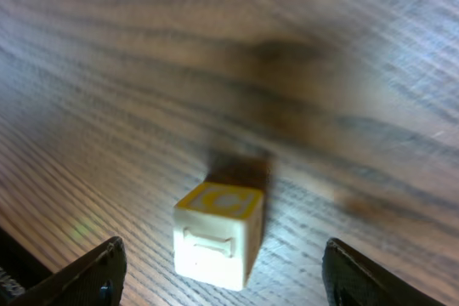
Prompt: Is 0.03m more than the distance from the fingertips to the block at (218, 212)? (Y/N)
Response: Y

